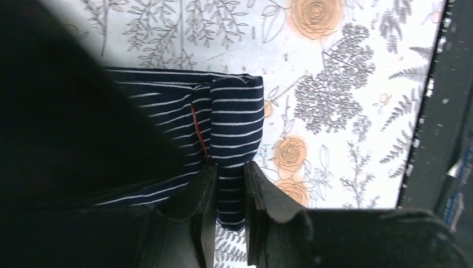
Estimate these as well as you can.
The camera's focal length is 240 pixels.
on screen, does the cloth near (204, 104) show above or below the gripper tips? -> above
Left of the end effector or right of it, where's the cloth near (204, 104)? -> left
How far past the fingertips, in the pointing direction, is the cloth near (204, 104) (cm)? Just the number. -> 3.1
